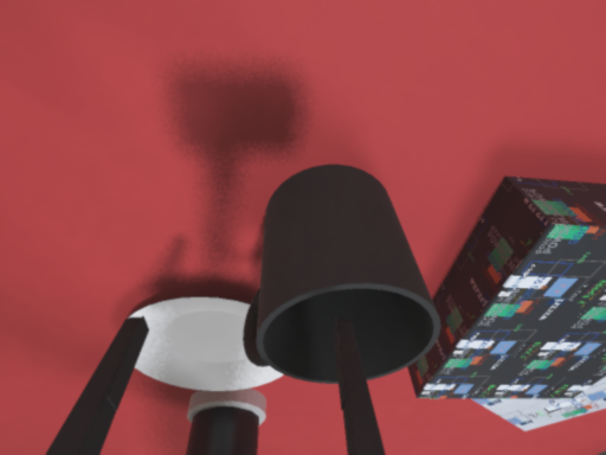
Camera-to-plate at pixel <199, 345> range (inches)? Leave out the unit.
12.1

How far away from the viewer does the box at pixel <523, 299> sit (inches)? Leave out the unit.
8.2

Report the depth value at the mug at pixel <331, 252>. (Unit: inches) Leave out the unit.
5.5

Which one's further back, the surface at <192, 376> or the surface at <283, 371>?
surface at <192, 376>

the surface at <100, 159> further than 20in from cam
Nope.

